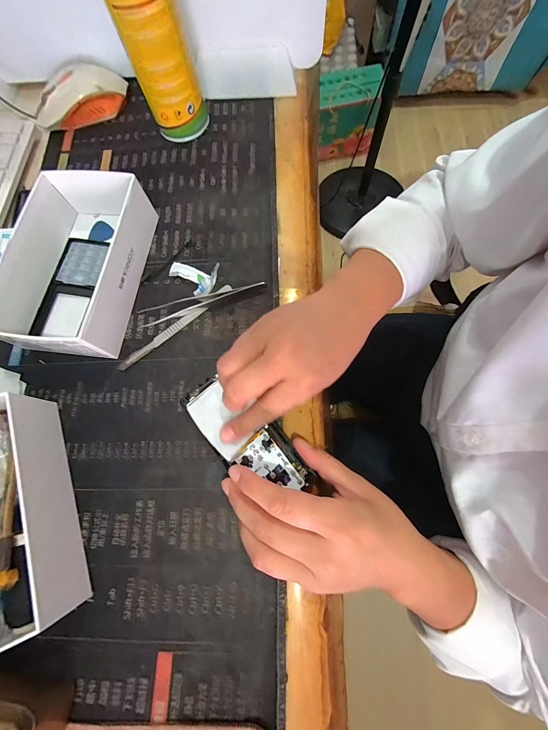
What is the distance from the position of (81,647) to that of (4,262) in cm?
34.3

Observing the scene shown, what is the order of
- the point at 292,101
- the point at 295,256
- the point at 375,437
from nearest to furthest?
the point at 295,256
the point at 292,101
the point at 375,437

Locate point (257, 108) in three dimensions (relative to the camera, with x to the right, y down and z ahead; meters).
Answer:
(-0.021, -0.333, 0.381)

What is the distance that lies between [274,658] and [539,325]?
0.962ft

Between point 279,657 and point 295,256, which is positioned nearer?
point 279,657

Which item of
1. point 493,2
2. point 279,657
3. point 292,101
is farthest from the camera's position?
point 493,2

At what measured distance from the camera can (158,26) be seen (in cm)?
27.1

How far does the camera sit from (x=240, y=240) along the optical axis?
32.3 cm

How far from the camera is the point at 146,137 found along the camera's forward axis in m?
0.37

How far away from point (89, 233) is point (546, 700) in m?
0.60

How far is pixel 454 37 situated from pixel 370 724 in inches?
92.84

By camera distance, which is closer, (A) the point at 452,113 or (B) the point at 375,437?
(B) the point at 375,437

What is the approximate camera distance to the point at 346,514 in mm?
197

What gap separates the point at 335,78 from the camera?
1.14 m

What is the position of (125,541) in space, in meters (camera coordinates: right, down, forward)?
(-0.121, 0.145, 0.241)

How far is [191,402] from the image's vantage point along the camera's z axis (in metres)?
0.26

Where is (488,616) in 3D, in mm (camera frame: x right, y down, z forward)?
(174, 203, 238)

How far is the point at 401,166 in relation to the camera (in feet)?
4.28

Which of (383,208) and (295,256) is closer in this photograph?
(383,208)

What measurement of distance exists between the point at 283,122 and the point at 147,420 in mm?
395

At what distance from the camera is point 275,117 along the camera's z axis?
37.5 centimetres

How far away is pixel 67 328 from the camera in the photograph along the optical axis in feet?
0.97
